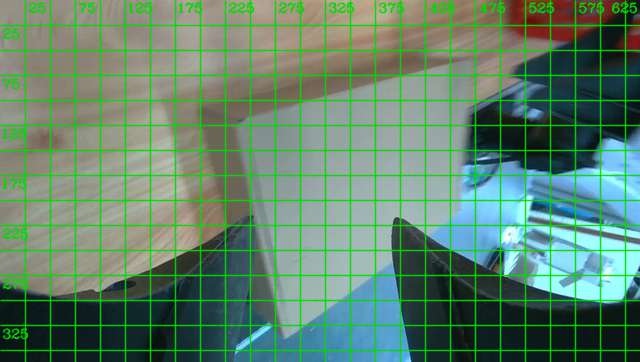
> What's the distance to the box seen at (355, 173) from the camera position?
26.4 cm
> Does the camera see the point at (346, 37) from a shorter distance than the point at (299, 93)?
no
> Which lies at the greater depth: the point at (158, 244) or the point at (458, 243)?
the point at (458, 243)
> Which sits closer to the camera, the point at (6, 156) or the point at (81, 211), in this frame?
the point at (6, 156)
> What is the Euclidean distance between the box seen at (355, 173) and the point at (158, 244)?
15.9 cm
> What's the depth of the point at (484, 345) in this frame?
6.2 cm
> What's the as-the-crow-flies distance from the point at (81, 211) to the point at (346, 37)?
24.4 cm
